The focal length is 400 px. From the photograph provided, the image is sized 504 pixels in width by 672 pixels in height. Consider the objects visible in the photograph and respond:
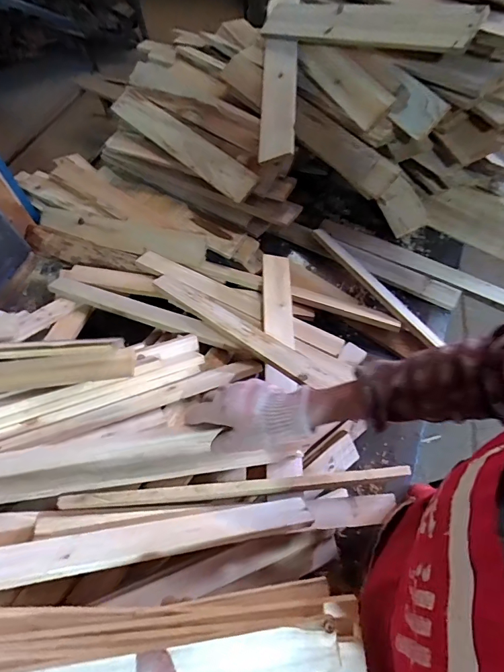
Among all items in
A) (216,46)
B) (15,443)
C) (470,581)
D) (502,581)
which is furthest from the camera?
(216,46)

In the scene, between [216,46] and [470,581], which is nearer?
[470,581]

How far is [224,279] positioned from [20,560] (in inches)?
24.15

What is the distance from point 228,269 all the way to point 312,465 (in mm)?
471

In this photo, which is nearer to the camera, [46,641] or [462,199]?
[46,641]

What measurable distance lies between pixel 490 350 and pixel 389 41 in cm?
67.2

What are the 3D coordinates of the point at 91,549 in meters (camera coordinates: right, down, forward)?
(-0.181, 0.240, 0.453)

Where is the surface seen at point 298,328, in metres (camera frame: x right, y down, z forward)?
(0.091, -0.015, 0.783)

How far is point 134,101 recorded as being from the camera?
1.05 meters

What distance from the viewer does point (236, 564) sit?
1.789 feet

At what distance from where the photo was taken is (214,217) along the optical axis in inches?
38.58

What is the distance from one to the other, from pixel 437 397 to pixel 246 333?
1.178ft

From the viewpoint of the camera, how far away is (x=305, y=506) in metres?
0.55

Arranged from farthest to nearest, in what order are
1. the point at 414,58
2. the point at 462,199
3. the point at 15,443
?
1. the point at 462,199
2. the point at 414,58
3. the point at 15,443

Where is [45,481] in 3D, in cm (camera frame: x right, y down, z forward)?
(-25.6, 18.0, 49.9)

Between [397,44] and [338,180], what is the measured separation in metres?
0.33

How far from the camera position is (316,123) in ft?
2.97

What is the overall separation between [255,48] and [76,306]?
828 millimetres

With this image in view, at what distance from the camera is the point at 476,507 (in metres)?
0.25

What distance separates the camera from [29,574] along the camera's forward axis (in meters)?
0.42

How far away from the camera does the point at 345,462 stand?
702 mm

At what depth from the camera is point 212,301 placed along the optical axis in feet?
2.58

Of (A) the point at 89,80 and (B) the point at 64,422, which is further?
(A) the point at 89,80
